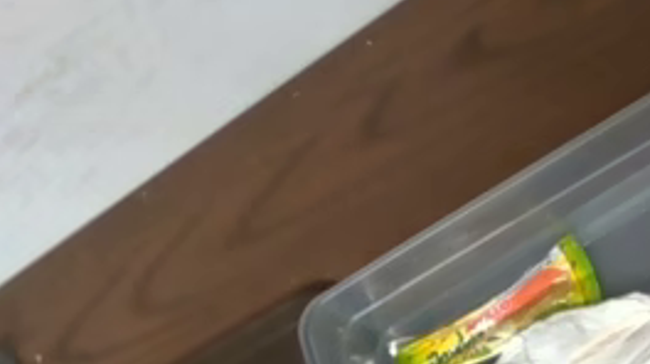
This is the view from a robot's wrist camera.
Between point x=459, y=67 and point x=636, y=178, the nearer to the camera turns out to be point x=636, y=178.
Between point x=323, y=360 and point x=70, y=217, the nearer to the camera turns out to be point x=323, y=360.
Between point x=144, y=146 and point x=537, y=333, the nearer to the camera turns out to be point x=537, y=333.
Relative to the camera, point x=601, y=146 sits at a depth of 45.7cm.
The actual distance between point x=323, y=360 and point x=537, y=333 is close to 12.4cm.
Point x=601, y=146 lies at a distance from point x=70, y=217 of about 47.7cm.
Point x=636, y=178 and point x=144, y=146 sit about 40.5cm from each other.
